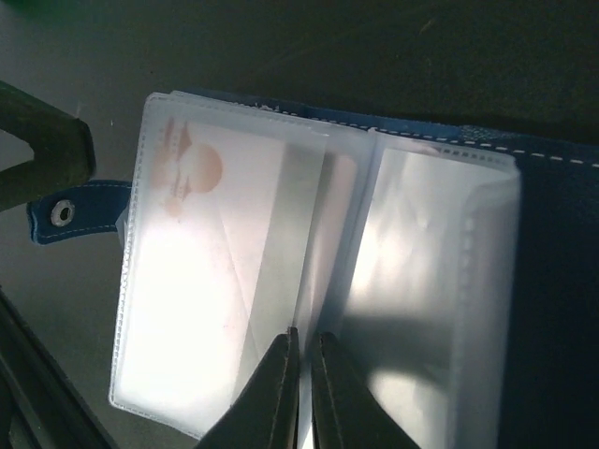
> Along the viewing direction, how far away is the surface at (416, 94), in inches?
3.4
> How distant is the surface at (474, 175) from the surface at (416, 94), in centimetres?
2.6
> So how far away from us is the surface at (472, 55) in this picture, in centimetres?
8.0
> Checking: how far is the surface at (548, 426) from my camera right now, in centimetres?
7.0
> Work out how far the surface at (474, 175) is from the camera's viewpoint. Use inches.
2.9
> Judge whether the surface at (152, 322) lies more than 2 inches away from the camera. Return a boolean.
true
